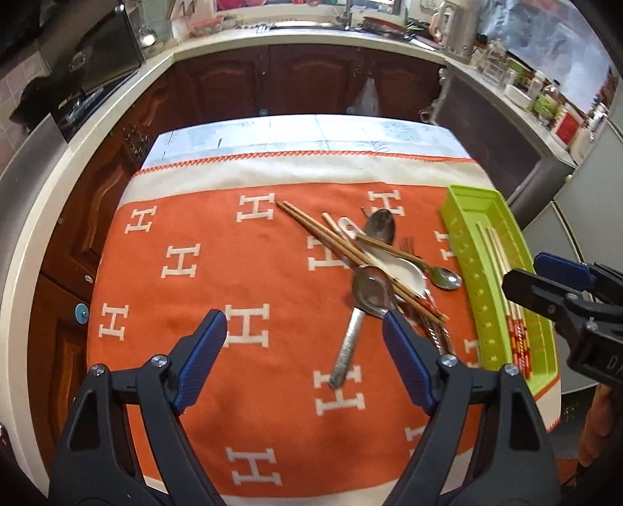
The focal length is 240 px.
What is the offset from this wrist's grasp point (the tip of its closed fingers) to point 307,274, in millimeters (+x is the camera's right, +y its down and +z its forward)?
(2, -3, 125)

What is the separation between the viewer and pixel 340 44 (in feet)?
2.070

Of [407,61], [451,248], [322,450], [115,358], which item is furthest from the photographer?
[407,61]

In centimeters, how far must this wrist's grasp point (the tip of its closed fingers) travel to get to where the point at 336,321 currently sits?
11.3

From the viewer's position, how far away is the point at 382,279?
22.7 centimetres

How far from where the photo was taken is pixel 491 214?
0.304m

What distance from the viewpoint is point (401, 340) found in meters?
0.091

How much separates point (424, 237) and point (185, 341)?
292 millimetres

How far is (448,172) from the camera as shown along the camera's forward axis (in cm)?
36.2

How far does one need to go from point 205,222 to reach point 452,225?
32.7 cm

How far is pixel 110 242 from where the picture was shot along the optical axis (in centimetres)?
26.6

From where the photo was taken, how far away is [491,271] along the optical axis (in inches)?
10.28

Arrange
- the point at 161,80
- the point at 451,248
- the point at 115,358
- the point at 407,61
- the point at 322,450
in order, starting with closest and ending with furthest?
1. the point at 322,450
2. the point at 115,358
3. the point at 451,248
4. the point at 161,80
5. the point at 407,61

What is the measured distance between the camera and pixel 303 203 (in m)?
0.306

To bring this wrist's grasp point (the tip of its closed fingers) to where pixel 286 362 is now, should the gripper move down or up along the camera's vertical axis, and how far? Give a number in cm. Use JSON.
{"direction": "down", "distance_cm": 7.7}

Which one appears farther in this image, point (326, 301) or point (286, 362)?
point (326, 301)

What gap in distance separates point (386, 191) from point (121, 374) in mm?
344

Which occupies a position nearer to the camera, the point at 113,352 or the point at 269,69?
the point at 113,352

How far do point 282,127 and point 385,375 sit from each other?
0.422m

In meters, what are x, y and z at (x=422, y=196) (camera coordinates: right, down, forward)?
(0.176, -0.072, 0.325)

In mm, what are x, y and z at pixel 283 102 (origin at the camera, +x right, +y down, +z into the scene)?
(-86, -566, 830)

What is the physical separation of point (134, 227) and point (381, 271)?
0.327 metres

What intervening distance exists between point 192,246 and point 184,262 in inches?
0.92

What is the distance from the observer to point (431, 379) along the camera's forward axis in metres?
0.065

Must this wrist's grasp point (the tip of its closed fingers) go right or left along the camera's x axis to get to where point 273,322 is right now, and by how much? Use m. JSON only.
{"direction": "left", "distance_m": 0.031}

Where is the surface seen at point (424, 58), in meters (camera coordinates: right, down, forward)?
(0.486, -0.760, 0.664)

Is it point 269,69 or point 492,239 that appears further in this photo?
point 269,69
